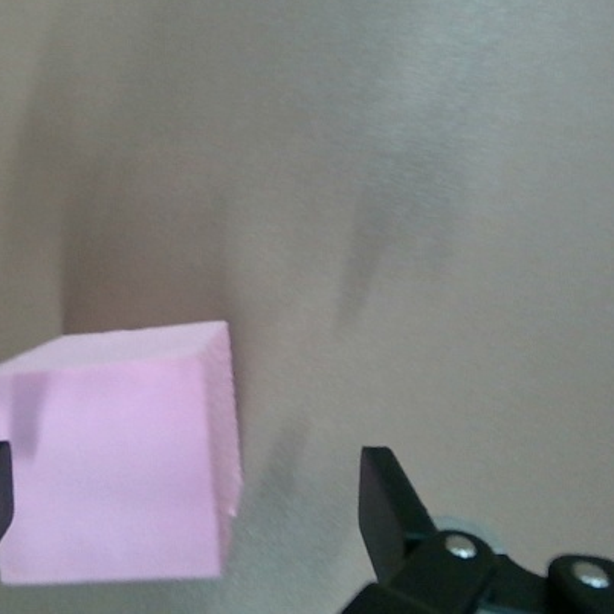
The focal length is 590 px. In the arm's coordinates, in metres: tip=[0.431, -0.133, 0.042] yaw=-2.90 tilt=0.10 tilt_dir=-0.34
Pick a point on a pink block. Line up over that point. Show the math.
Pink block: pixel (116, 419)
Going straight down, the gripper lands at: (187, 477)
Offset right in the picture ≈ -0.017 m
Offset up in the picture ≈ 0.020 m
Picture right, in the arm's axes = (cos(yaw), sin(yaw)) = (cos(-2.90), sin(-2.90)) = (-0.971, -0.239)
Picture up, in the arm's axes = (-sin(yaw), cos(yaw)) = (0.239, -0.971)
Move = offset right × picture right + offset up × picture up = -0.017 × (-0.971, -0.239) + 0.020 × (0.239, -0.971) = (0.021, -0.015) m
Goal = tip + move = (0.431, -0.133) + (0.021, -0.015) = (0.452, -0.148) m
Distance to move = √(0.021² + (-0.015)²) = 0.026 m
Already lined up (within 0.02 m)? 0.026 ≥ 0.02, so no
